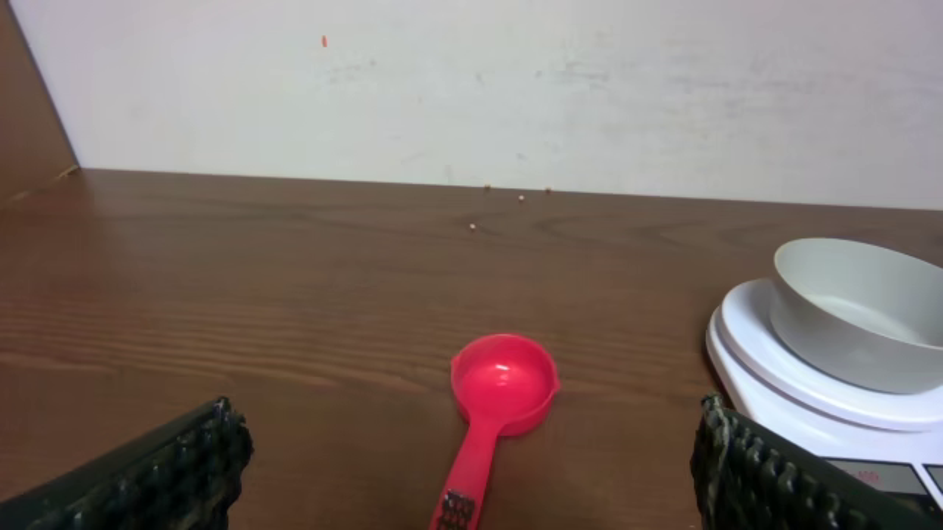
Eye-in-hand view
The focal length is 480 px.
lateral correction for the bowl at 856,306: Right
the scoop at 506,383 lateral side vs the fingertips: Right
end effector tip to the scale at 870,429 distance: 293 millimetres
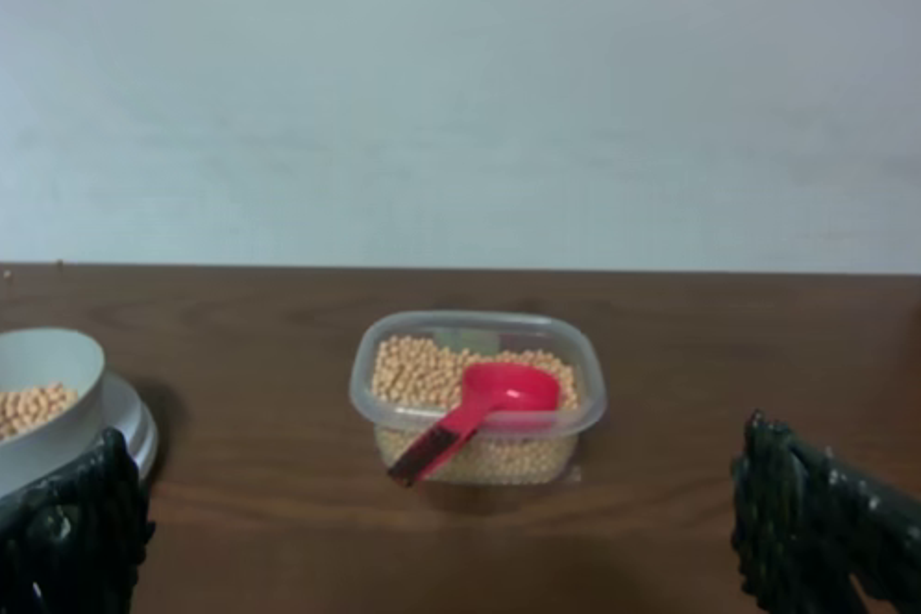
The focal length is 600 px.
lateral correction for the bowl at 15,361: Left
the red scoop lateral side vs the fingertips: Right
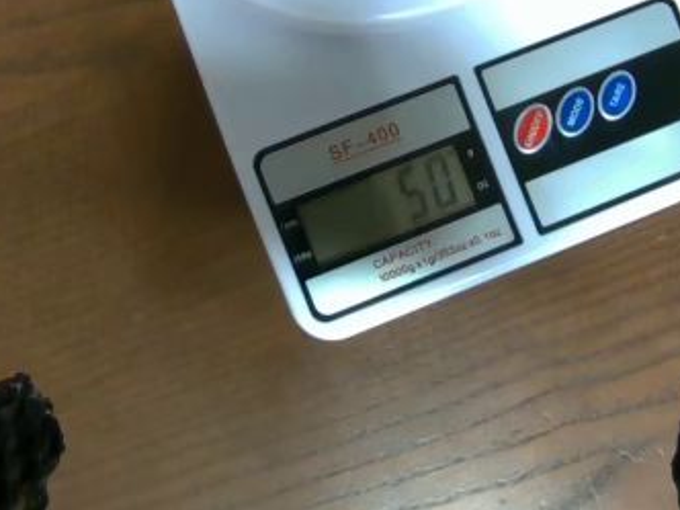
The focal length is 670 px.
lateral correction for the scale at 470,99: Right
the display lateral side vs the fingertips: Right
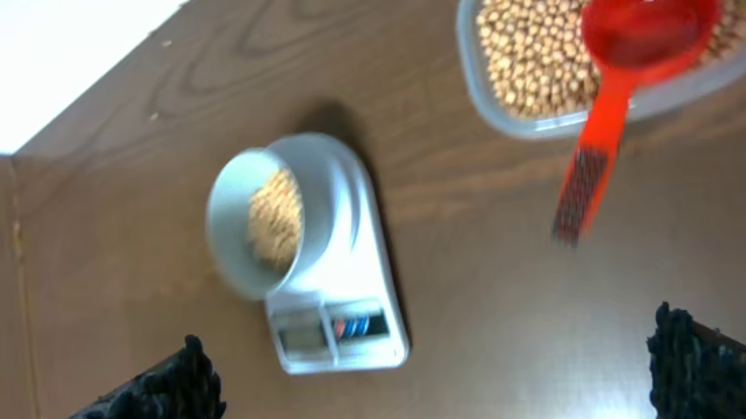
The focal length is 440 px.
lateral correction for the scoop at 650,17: Right
